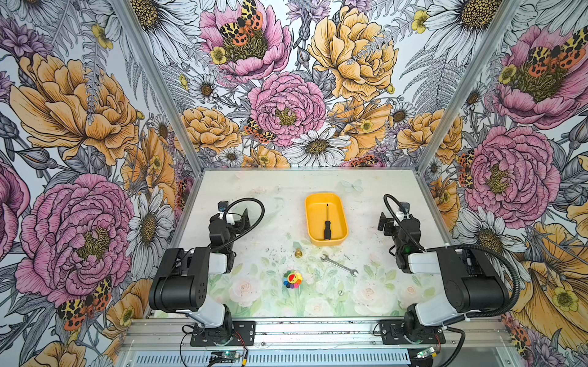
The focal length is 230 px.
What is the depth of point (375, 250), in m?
0.960
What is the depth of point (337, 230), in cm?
100.3
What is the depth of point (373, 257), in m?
0.926
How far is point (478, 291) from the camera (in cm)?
45.3
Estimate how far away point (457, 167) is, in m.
1.001
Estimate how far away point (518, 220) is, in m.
0.723
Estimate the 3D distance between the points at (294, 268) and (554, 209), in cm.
79.5
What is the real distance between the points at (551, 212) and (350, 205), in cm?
64.7
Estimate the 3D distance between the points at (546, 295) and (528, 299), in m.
0.061
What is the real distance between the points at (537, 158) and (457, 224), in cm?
41.8
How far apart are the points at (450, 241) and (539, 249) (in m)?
0.374
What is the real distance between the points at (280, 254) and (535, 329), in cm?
81.8
